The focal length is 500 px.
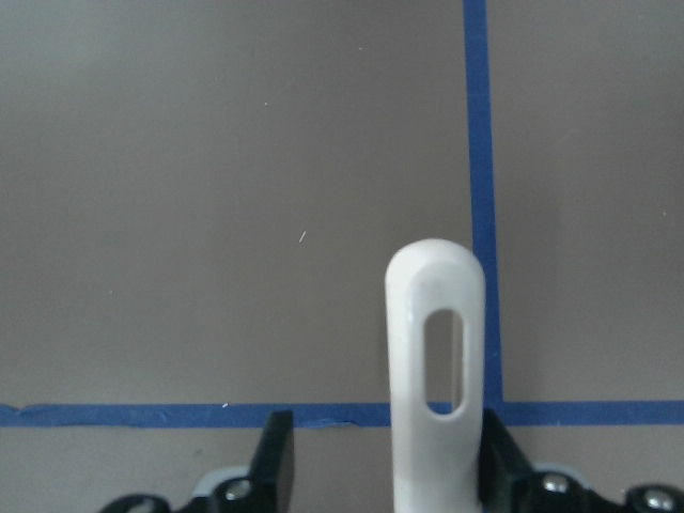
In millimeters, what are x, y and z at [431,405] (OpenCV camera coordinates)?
(36, 60, 203)

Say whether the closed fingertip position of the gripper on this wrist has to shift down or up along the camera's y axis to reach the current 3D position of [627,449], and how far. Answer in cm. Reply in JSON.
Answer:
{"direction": "down", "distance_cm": 1.9}

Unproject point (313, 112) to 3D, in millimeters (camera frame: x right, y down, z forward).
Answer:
(-13, -62, 213)

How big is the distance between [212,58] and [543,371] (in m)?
0.193

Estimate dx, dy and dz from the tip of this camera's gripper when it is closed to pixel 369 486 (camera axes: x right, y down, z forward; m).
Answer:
(-0.002, 0.035, 0.041)

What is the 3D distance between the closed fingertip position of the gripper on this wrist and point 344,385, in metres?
0.046

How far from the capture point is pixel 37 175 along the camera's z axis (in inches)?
8.44

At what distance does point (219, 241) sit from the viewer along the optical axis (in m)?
0.210

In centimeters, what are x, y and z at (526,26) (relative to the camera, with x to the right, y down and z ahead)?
(7.8, -10.0, 21.2)

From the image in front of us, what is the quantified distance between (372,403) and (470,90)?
13.8 centimetres

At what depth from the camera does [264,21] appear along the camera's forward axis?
21.6 cm

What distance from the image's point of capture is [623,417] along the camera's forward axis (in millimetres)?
200

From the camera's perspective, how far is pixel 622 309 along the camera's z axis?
203 mm

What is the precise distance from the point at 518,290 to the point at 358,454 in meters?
0.094

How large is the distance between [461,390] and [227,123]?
0.484 feet

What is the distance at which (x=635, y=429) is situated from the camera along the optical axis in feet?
0.656

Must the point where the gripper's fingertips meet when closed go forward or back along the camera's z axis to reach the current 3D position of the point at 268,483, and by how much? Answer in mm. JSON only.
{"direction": "back", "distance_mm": 46}

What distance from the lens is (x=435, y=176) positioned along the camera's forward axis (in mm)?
209

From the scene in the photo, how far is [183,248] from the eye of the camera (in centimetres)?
21.0

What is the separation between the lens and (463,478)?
143 mm

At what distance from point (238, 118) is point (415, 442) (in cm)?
14.9

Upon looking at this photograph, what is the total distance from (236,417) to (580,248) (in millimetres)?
158
